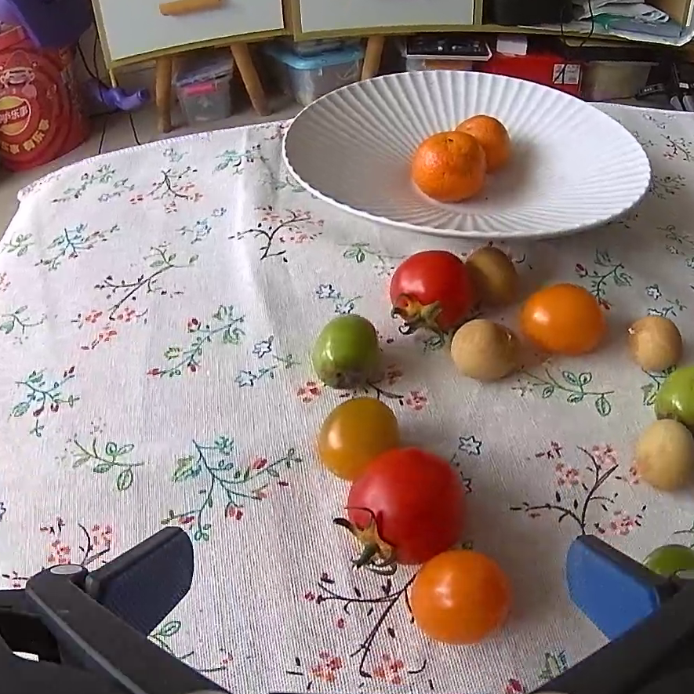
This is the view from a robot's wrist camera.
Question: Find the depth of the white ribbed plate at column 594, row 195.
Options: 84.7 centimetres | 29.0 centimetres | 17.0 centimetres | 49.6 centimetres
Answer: 29.0 centimetres

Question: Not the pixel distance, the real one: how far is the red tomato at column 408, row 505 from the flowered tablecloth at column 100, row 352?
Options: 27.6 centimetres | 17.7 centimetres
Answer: 17.7 centimetres

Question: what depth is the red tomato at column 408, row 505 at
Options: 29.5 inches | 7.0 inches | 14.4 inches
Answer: 7.0 inches

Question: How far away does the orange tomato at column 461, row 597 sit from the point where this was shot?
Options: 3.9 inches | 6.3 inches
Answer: 6.3 inches

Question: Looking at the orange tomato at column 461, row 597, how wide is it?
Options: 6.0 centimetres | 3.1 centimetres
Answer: 3.1 centimetres

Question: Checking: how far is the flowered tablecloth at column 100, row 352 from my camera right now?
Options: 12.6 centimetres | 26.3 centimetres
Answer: 26.3 centimetres

